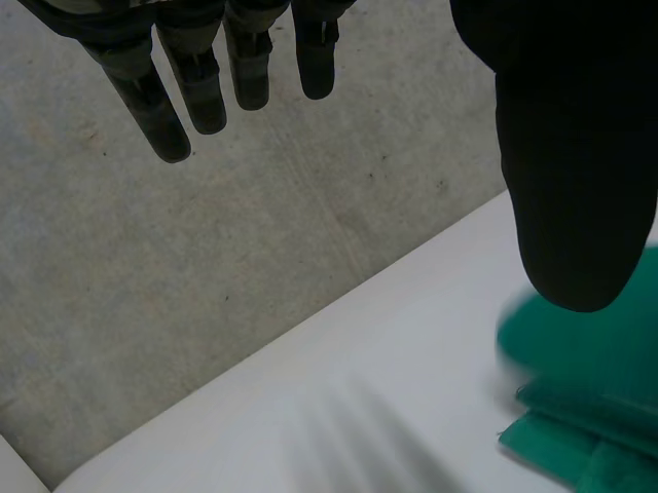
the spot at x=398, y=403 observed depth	34.7 centimetres
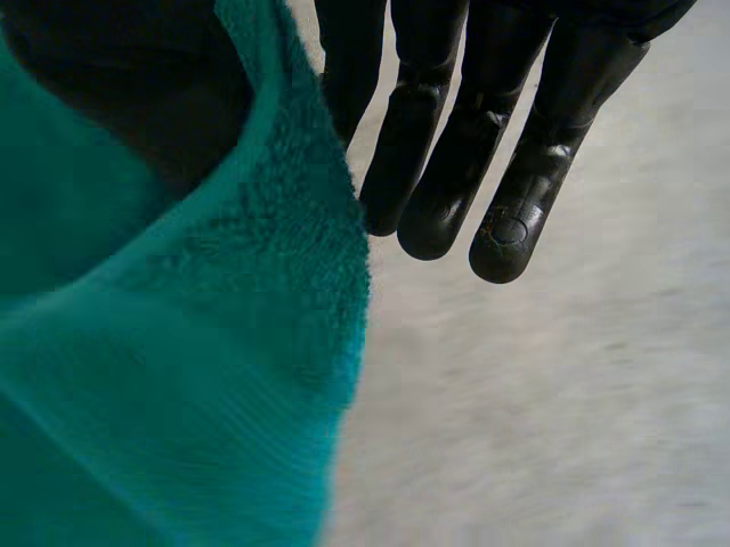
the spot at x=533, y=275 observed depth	57.2 centimetres
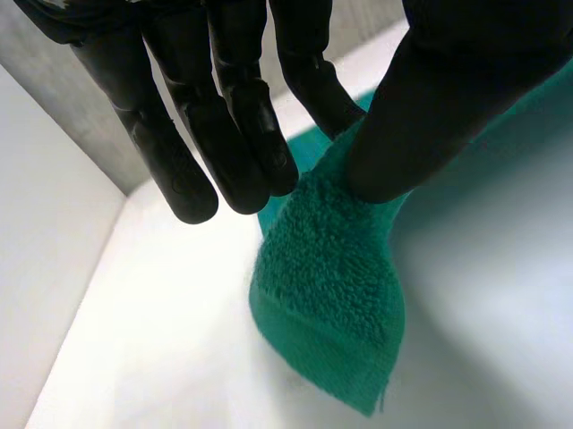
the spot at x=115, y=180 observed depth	69.7 centimetres
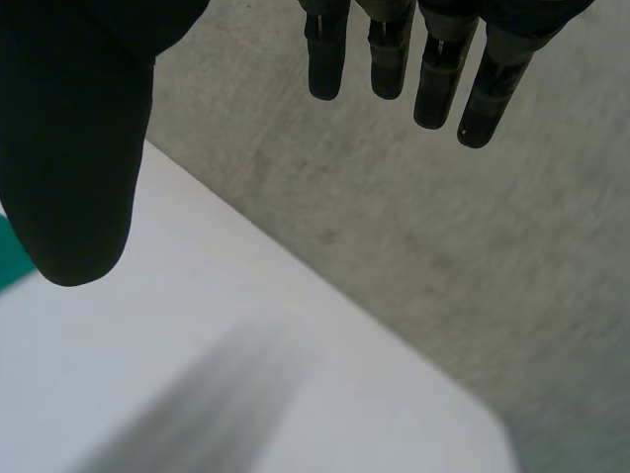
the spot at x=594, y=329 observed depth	61.9 centimetres
